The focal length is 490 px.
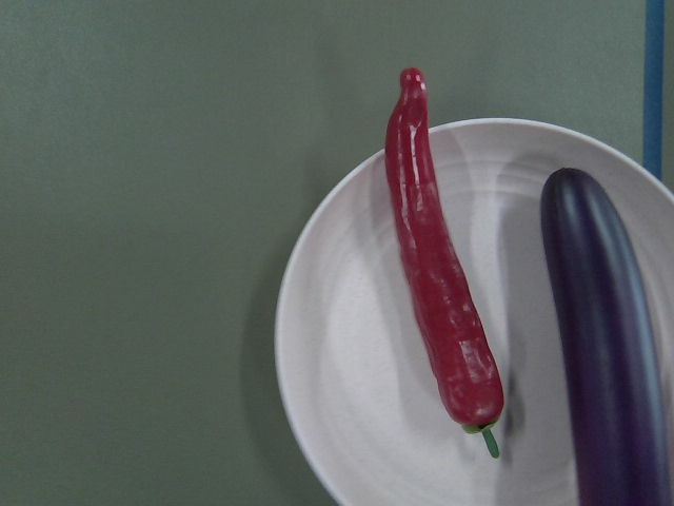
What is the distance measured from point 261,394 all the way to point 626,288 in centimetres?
18.6

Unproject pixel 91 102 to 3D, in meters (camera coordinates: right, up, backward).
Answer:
(-0.139, 0.086, -0.276)

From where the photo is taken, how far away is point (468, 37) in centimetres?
27.3

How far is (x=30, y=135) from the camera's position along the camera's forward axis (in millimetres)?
276

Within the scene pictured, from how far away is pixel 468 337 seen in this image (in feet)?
0.77

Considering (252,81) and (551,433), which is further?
(252,81)

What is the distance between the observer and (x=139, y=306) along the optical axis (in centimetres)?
26.6

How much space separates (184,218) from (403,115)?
0.13 m

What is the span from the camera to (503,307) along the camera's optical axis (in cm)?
25.2

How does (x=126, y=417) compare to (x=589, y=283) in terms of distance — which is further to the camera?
(x=126, y=417)

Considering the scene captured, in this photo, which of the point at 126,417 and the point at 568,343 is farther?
the point at 126,417

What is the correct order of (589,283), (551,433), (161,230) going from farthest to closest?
(161,230)
(551,433)
(589,283)

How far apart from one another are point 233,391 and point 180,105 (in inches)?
6.29

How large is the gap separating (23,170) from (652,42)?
0.36 metres

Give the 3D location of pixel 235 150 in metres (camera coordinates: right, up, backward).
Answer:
(-0.056, 0.058, -0.271)

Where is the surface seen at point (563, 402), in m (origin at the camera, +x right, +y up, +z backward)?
(0.115, -0.074, -0.247)

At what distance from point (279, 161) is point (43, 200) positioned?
0.439ft

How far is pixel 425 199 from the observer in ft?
0.77

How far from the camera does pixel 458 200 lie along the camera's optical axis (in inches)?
10.00

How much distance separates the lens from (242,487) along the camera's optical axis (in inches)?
10.14

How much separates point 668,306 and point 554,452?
0.09 m

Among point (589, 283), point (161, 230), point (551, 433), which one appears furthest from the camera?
point (161, 230)

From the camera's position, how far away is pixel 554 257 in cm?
23.5
